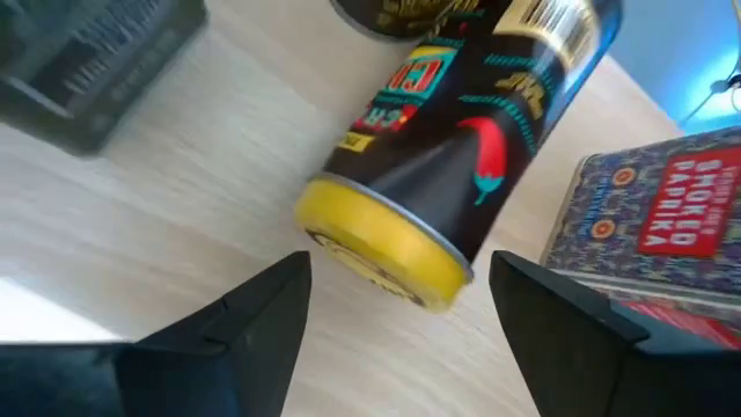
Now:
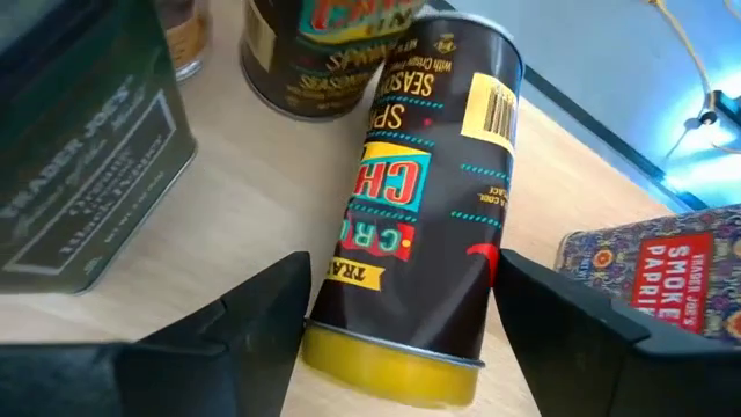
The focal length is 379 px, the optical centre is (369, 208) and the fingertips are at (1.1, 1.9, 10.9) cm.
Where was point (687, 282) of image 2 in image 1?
[713, 194]
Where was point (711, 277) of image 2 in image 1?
[739, 188]
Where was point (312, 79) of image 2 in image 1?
out of view
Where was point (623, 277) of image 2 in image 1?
[643, 193]
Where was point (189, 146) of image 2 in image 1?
[198, 12]
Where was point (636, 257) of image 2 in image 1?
[660, 174]
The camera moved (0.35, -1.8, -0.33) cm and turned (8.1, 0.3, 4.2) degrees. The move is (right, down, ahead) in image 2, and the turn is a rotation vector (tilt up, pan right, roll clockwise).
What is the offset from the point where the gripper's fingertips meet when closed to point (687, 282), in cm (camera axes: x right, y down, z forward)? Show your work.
In image 1: (713, 194)
Lens distortion: small
Without the rotation = (713, 194) rotated by (-8.1, -0.3, -4.2) degrees = (709, 223)
Shift in y = 223 − 282 = -59 px
Pixels from centre = 223 − 208 = 15 px
Depth = (focal length × move down − pixels from centre × move ahead) / shift = (379 × (-1.8) − 15 × (-0.33)) / (-59) = (-682.2 − (-4.95)) / (-59) = -677.25 / (-59) = 11.5 cm
Right of the camera ≈ 9.8 cm
Down from the camera ≈ 2.3 cm
Offset = (right, down, depth) − fingertips = (9.8, 2.3, 11.5) − (1.1, 1.9, 10.9) = (8.7, 0.4, 0.6) cm
Is that point where the fingertips would close? no
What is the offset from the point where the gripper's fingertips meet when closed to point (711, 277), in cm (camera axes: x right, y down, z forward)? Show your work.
In image 1: (739, 188)
Lens distortion: small
Without the rotation = (739, 188) rotated by (-8.1, -0.3, -4.2) degrees = (734, 215)
Shift in y = 215 − 277 = -62 px
Pixels from centre = 215 − 208 = 7 px
Depth = (focal length × move down − pixels from centre × move ahead) / shift = (379 × (-1.8) − 7 × (-0.33)) / (-62) = (-682.2 − (-2.31)) / (-62) = -679.89 / (-62) = 11.0 cm
Right of the camera ≈ 10.1 cm
Down from the camera ≈ 2.0 cm
Offset = (right, down, depth) − fingertips = (10.1, 2.0, 11.0) − (1.1, 1.9, 10.9) = (9.0, 0.1, 0.1) cm
Is that point where the fingertips would close? no
